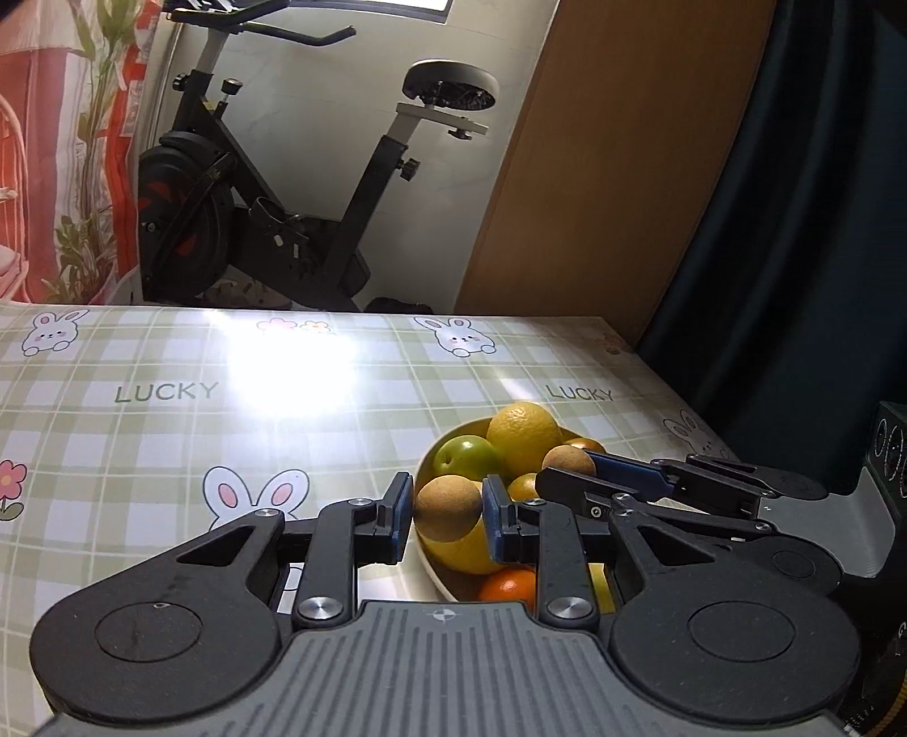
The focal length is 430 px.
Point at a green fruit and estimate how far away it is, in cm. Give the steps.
Pixel: (470, 456)
Edge pixels: (437, 452), (503, 461)
Size in pixels = √((503 − 437)² + (461 − 452)²) = 67 px
Actual size ≈ 4.6 cm
Distance = focal length × actual size / size in pixels = 430 × 4.6 / 67 = 29.5 cm
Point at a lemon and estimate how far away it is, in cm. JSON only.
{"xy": [524, 431], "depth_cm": 30.1}
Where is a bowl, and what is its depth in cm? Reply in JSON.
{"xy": [458, 587], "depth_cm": 22.6}
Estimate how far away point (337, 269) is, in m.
1.018
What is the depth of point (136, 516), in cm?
20.9
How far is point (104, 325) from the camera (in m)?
0.330
